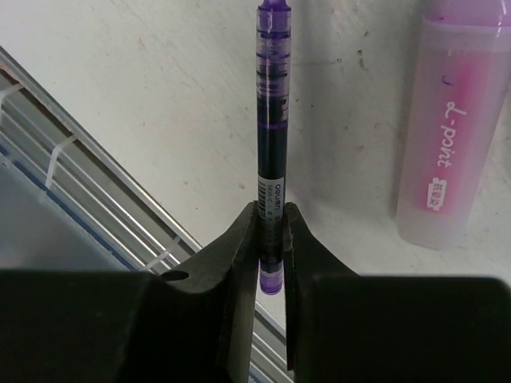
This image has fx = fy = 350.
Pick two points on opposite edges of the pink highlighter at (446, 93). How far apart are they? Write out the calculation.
Real size ≈ 2.3 cm
Endpoints: (415, 84), (500, 109)
Size in the image = √((500 - 415)² + (109 - 84)²) = 89 px
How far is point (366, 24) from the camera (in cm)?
10.5
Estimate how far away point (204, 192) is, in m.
0.189
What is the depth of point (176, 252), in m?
0.258
